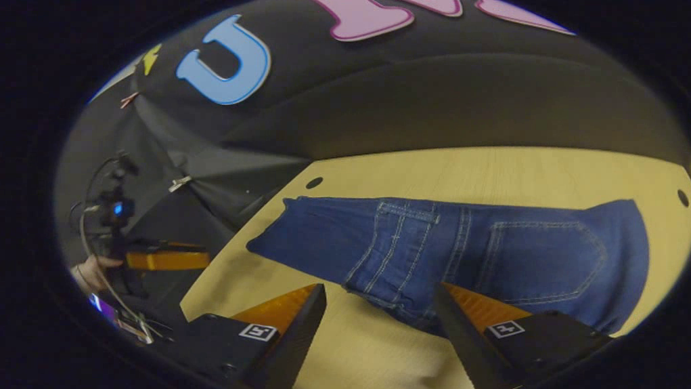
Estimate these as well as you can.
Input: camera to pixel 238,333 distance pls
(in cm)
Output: 5.9 centimetres
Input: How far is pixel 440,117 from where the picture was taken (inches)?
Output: 12.1 inches
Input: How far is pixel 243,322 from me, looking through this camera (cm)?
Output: 7.0 centimetres
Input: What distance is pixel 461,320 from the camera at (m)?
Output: 0.073 metres
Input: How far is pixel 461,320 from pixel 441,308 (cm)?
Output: 3.5 centimetres
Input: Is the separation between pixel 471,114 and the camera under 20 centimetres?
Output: No
